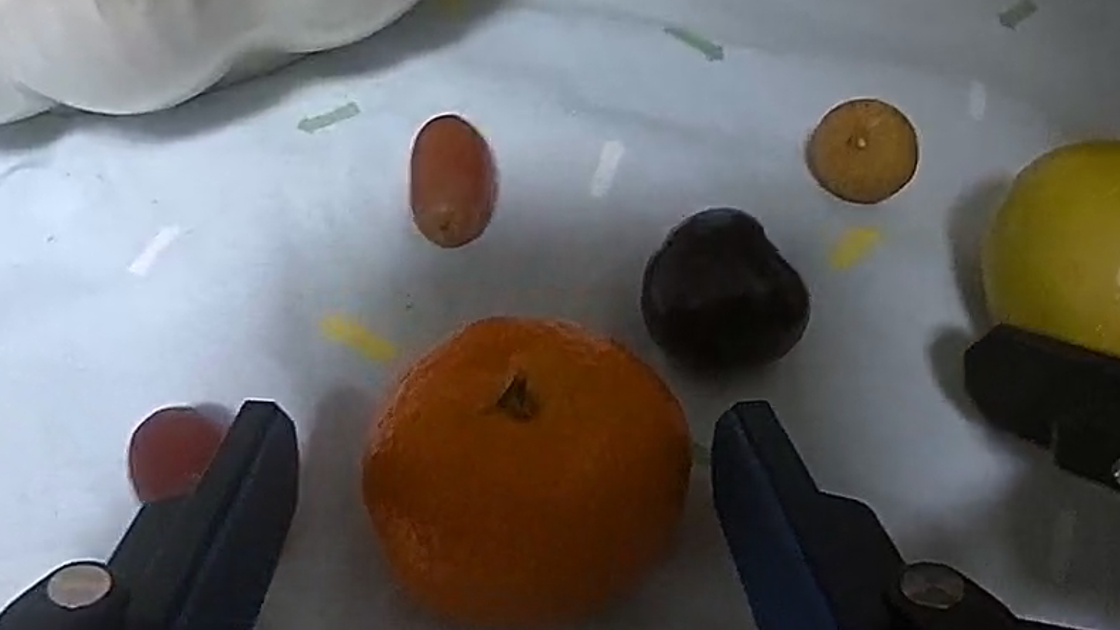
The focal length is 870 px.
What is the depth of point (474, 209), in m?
0.172
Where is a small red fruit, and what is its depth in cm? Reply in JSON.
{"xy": [172, 449], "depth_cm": 13.1}
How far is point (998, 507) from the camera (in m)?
0.127
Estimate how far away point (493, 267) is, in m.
0.168
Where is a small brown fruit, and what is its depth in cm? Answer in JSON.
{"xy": [863, 148], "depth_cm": 16.9}
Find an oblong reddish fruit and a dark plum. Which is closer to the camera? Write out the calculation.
Oblong reddish fruit: at (454, 179), depth ≈ 17.3 cm
Dark plum: at (724, 287), depth ≈ 14.1 cm
Depths: 14.1 < 17.3
Closer: dark plum
